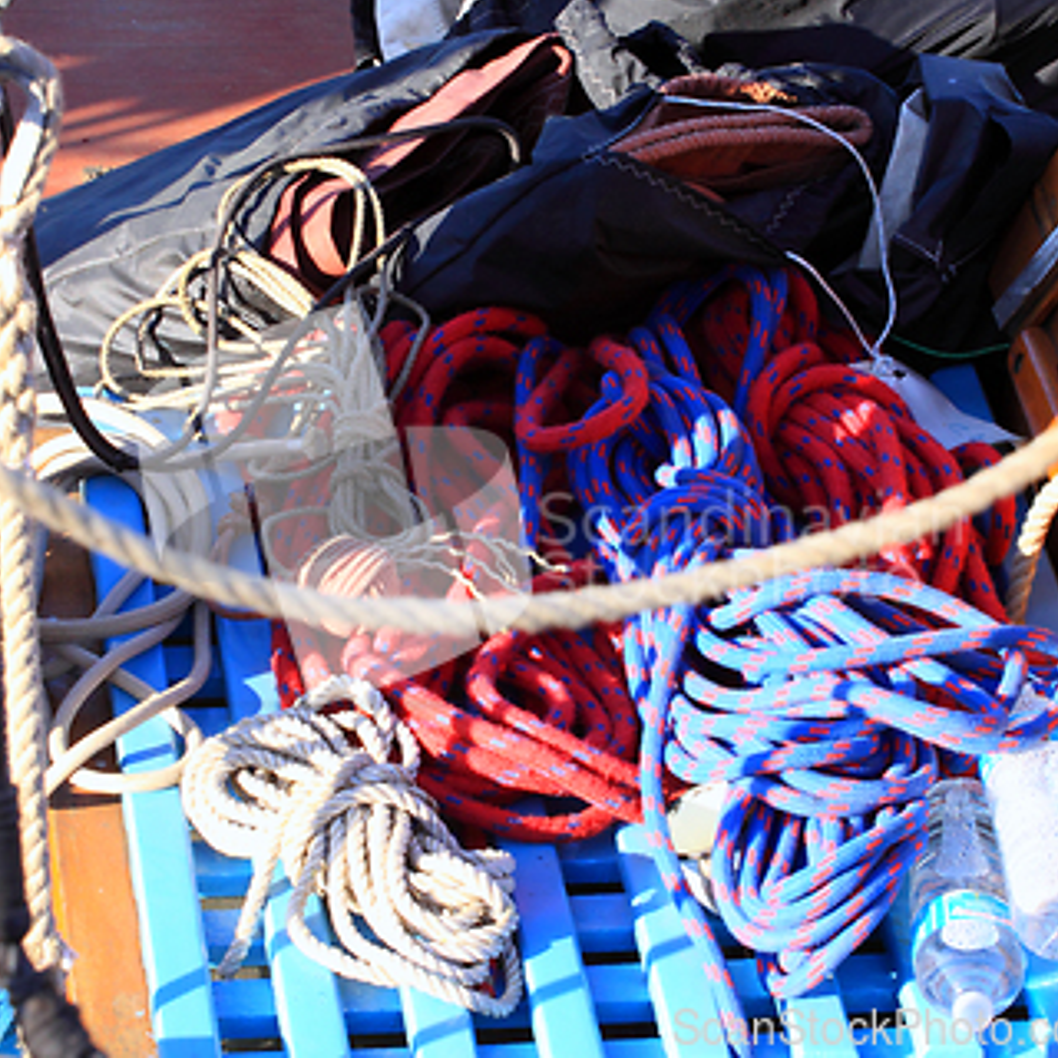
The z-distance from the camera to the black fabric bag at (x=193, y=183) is 6 feet.
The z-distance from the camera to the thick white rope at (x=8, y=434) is 3 feet.
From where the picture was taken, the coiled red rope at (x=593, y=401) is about 5 feet away.
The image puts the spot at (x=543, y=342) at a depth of 5 feet.
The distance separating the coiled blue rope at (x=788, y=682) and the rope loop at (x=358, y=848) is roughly 1 foot.
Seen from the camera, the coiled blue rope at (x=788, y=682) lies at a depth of 4 feet.
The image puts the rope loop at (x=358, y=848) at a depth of 4 feet.
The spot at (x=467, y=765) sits 4 feet from the camera.
